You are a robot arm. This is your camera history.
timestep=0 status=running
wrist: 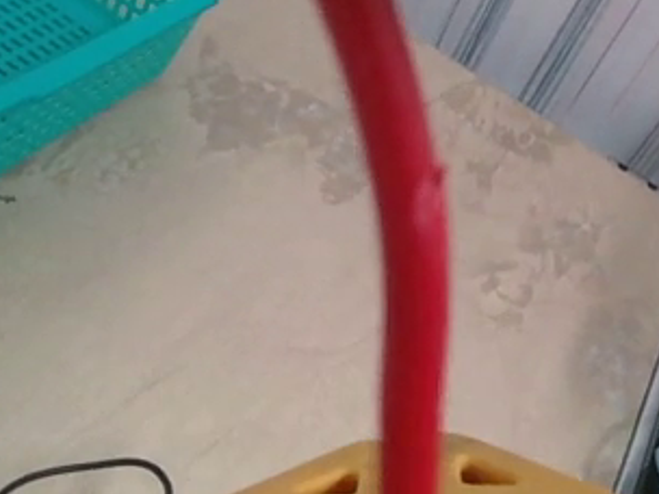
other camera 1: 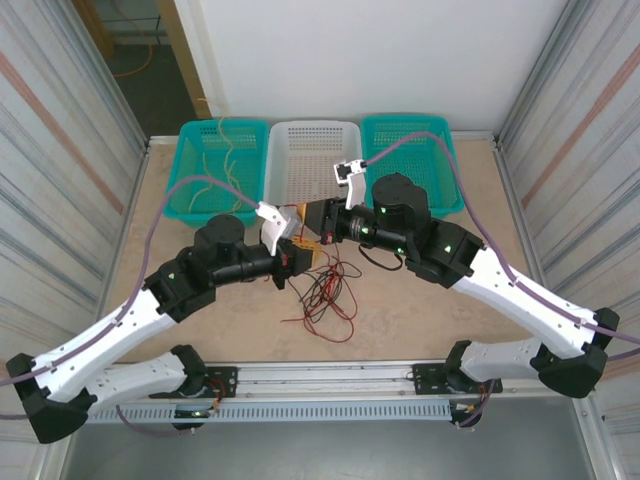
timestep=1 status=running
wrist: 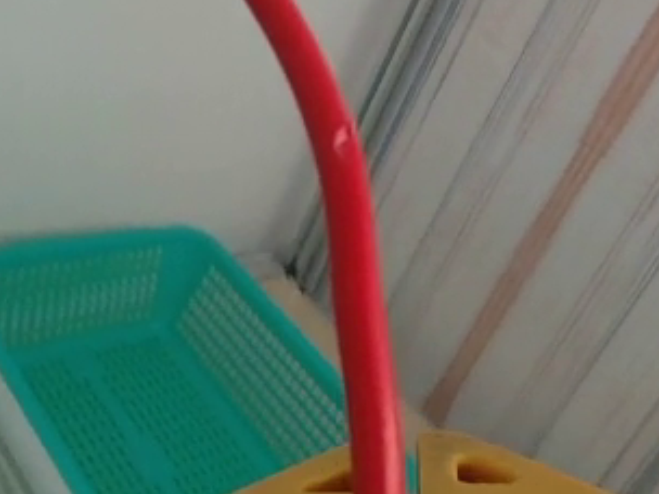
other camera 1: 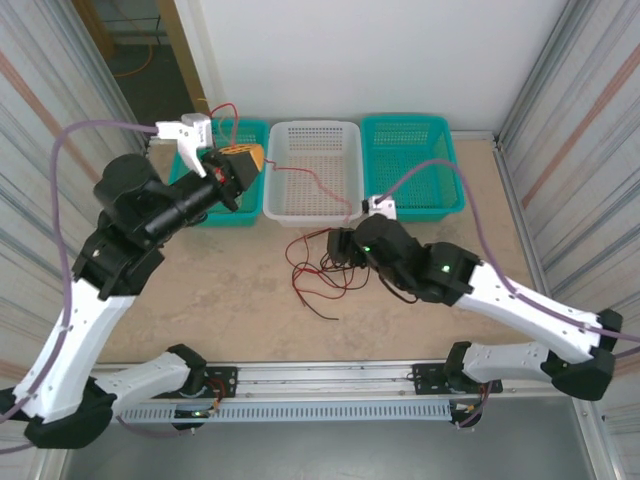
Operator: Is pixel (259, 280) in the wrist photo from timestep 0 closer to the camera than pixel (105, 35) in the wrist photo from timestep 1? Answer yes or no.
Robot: yes
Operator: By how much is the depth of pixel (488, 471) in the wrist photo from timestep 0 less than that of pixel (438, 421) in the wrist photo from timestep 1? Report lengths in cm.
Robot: 91.7
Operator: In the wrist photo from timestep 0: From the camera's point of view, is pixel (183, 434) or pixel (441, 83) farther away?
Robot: pixel (441, 83)
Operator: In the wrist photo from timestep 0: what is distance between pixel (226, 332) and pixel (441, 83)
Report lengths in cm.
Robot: 31.0
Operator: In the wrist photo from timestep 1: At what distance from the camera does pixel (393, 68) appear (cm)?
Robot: 95.1
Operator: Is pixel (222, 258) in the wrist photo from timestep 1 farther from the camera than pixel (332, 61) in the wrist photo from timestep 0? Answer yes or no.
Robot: yes
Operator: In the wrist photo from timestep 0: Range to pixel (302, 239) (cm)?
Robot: 53.3
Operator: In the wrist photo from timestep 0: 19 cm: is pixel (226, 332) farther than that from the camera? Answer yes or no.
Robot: yes
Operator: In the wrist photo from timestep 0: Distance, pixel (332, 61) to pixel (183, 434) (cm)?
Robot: 33.3
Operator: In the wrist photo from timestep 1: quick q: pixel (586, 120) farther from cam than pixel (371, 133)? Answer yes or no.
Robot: no
